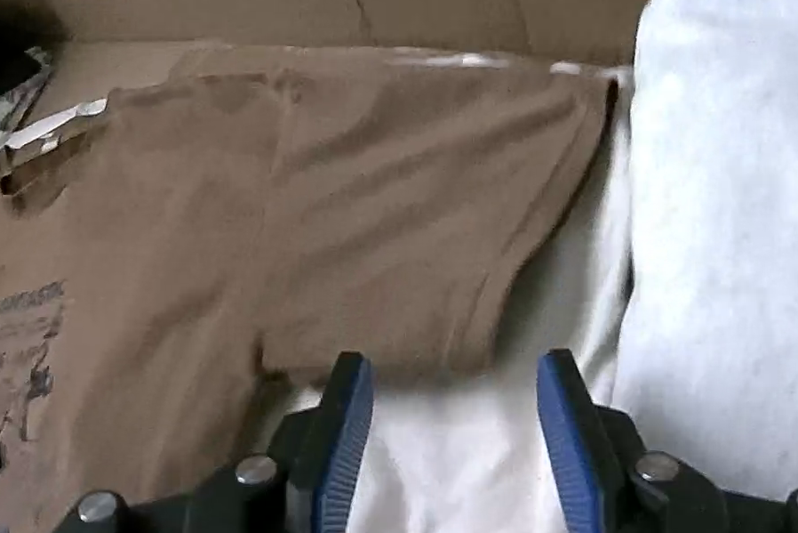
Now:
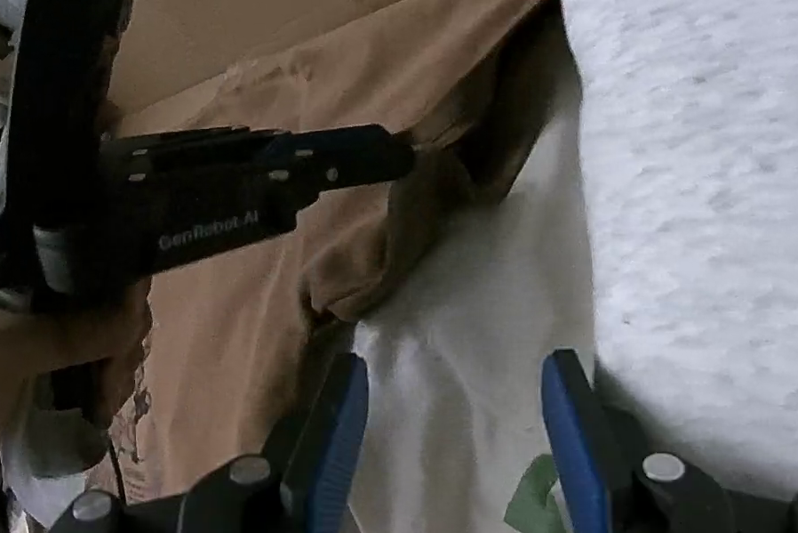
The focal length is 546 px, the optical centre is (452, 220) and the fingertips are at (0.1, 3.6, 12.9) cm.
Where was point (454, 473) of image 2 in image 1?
out of view
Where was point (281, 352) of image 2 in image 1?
[220, 398]
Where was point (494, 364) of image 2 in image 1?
[443, 473]
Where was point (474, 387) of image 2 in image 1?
[419, 488]
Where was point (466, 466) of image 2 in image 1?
out of view
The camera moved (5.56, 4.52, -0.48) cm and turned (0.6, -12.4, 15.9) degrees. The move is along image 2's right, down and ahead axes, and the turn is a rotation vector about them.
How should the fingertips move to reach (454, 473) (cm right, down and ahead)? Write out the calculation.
Same point in image 1: out of view, so can't triangulate
Estimated depth: about 19.8 cm
Right of the camera: about 0.1 cm
Down from the camera: about 9.9 cm
Offset = (right, down, depth) - fingertips = (0.1, 9.9, 19.8) - (0.1, 3.6, 12.9) = (0.0, 6.3, 6.9) cm
If I closed now, would that point be between the fingertips? no
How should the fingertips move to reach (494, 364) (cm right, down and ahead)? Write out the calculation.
Same point in image 1: (443, 473)
Lens distortion: large, but it mostly cancels out here
Without the rotation = (443, 473) rotated by (-0.6, 12.4, -15.9) degrees = (636, 465)
Shift in x = 636 - 494 = 142 px
Pixels from centre = 636 - 452 = 184 px
Depth = (focal length * move right - pixels from centre * move ahead) / shift = (546 * 5.56 - 184 * (-0.48)) / 142 = (3035.76 - (-88.32)) / 142 = 3124.08 / 142 = 22.0 cm
Right of the camera: about 1.7 cm
Down from the camera: about 6.0 cm
Offset = (right, down, depth) - fingertips = (1.7, 6.0, 22.0) - (0.1, 3.6, 12.9) = (1.6, 2.4, 9.1) cm
If I closed now, would that point be between the fingertips? no
